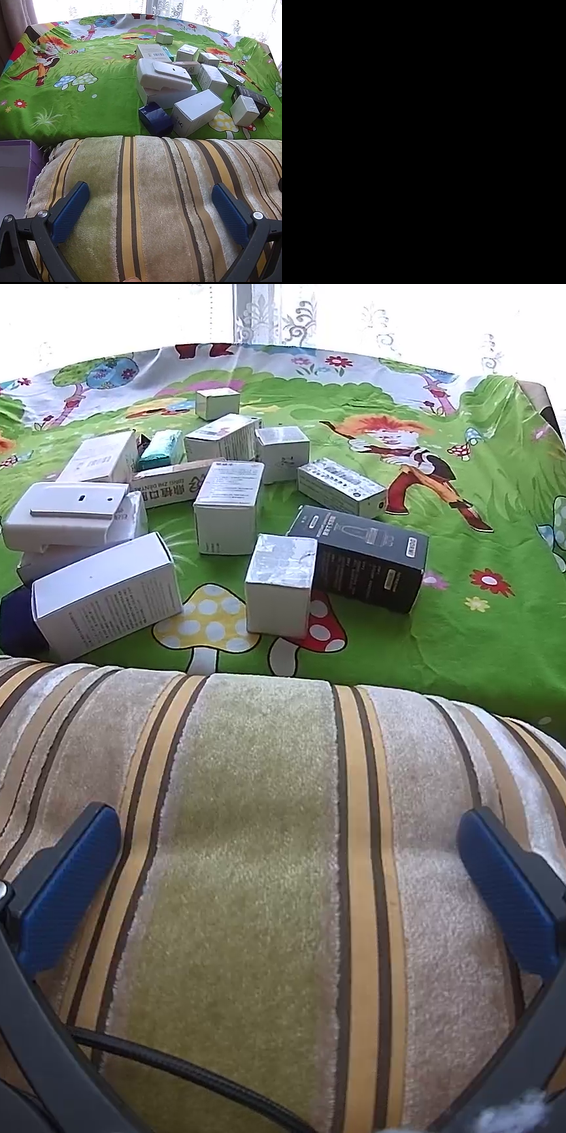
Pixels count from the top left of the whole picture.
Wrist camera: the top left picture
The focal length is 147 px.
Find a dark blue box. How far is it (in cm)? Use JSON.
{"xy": [155, 121], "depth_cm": 19.5}
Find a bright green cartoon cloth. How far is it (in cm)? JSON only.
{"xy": [62, 108], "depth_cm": 22.3}
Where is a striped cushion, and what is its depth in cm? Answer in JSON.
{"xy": [153, 201], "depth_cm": 10.0}
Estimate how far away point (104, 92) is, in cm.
25.1
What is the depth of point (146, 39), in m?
0.432
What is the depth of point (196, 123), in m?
0.192
